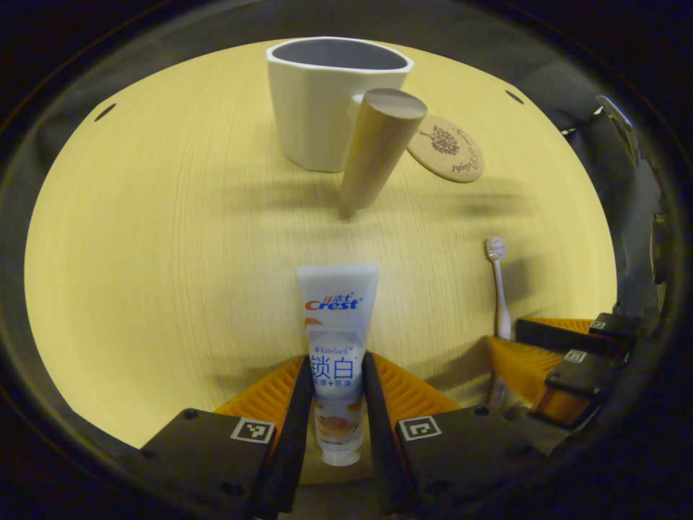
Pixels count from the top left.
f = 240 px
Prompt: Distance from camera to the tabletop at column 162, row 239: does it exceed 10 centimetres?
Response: yes

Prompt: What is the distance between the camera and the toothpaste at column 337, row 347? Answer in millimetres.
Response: 121 millimetres

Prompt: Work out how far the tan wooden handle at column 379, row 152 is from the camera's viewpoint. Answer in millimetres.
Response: 91 millimetres

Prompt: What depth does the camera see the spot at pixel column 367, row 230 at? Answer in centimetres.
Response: 17.1 centimetres

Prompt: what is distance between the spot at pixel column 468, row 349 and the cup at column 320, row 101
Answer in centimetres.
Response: 23.2 centimetres

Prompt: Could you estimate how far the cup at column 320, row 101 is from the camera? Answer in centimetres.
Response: 9.3 centimetres

